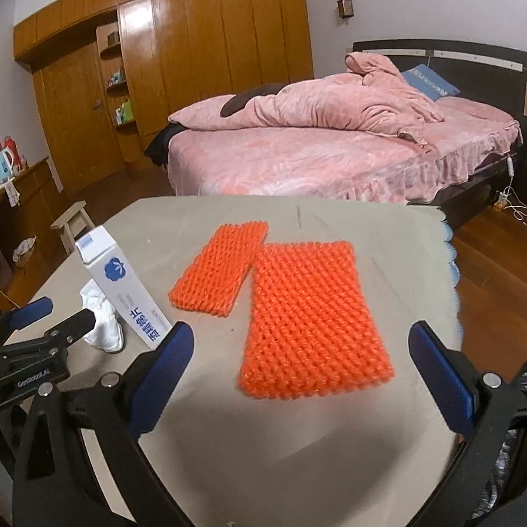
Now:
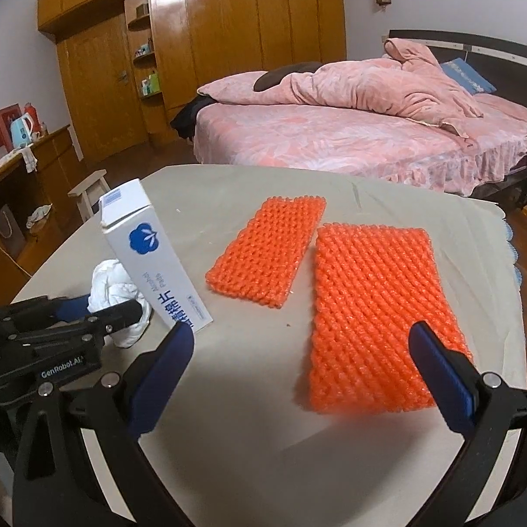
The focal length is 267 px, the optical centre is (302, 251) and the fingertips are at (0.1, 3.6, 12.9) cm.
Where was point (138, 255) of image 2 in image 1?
[112, 281]
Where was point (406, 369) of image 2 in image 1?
[318, 358]
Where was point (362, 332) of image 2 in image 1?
[285, 331]
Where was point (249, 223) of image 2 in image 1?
[203, 249]
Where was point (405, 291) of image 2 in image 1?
[326, 296]
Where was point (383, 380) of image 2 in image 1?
[298, 368]
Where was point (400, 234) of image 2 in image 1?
[324, 248]
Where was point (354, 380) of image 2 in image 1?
[276, 368]
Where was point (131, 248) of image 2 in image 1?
[106, 277]
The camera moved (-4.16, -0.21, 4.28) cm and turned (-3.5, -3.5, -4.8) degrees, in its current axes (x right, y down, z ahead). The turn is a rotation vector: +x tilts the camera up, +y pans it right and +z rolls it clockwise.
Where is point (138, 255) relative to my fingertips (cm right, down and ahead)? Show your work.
Same point in image 1: (112, 281)
Lens distortion: too large to triangulate
Depth ≈ 12.2 cm
Right of the camera ≈ -8.6 cm
Down from the camera ≈ 0.2 cm
Offset = (right, down, depth) − fingertips = (-8.6, 0.2, 12.2) − (0.1, 3.6, 12.9) = (-8.7, -3.4, -0.7) cm
Between the fingers? no
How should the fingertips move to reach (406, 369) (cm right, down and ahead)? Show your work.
Same point in image 1: (318, 358)
Lens distortion: too large to triangulate
Depth ≈ 12.9 cm
Right of the camera ≈ 5.7 cm
Down from the camera ≈ 6.5 cm
Offset = (right, down, depth) − fingertips = (5.7, 6.5, 12.9) − (0.1, 3.6, 12.9) = (5.6, 2.9, 0.0) cm
Between the fingers? no
